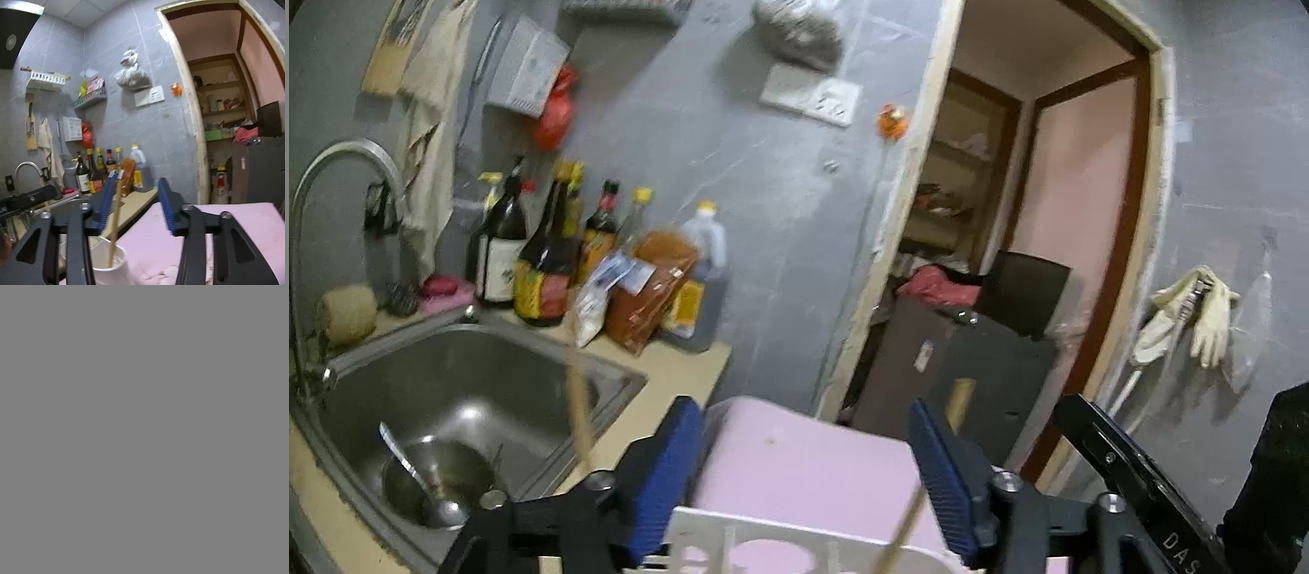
### how far past pixel (96, 202) is the bottle seen at (83, 173), depth-wise
Use m. No need to be exact.
0.65

### Who's closer to the camera, pixel (102, 60) or pixel (213, 122)?
pixel (102, 60)

### Along the viewing direction, how far away is pixel (179, 147) in m? No need to be exact.
0.68

